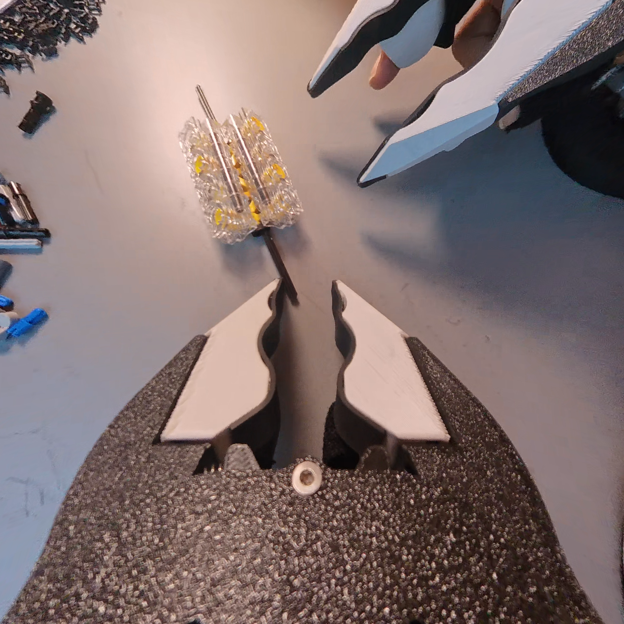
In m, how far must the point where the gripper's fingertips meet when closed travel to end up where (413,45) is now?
0.153

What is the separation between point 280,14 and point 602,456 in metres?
0.374

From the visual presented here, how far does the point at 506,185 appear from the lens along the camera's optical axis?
0.194 metres

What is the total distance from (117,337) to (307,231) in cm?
12.1

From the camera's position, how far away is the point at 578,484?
0.512ft

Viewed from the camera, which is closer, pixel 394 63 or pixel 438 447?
pixel 438 447

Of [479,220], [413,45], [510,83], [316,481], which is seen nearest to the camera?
[316,481]

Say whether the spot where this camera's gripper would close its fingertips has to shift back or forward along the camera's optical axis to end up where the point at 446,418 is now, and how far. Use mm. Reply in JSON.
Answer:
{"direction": "back", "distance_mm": 85}

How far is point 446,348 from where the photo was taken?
16.3cm

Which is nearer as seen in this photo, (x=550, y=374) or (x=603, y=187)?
(x=550, y=374)

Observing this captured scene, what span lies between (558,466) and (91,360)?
10.63 inches

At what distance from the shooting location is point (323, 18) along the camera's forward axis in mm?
201

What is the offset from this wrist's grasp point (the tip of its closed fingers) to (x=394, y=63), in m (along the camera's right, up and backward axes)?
(0.051, 0.140, -0.011)

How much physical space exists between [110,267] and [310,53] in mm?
205

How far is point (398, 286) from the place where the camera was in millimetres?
167

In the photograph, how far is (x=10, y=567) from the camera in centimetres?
11.2

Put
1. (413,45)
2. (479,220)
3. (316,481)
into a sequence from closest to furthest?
(316,481) → (413,45) → (479,220)

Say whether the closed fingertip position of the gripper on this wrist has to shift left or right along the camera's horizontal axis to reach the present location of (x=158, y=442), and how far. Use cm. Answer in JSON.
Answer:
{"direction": "left", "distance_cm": 3.6}

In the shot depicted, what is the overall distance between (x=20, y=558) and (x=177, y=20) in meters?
0.318

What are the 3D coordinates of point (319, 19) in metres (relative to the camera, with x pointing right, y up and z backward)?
(0.006, 0.223, -0.200)

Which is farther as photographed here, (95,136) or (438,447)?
(95,136)

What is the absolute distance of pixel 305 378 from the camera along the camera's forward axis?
147 mm

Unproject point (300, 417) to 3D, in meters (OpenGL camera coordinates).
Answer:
(-0.006, -0.058, -0.143)

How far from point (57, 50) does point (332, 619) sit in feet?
0.958

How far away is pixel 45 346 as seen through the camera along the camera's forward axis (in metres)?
0.131

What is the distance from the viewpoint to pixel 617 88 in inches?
7.66

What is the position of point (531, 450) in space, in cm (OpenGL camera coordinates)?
(13.1, -8.3, -15.7)
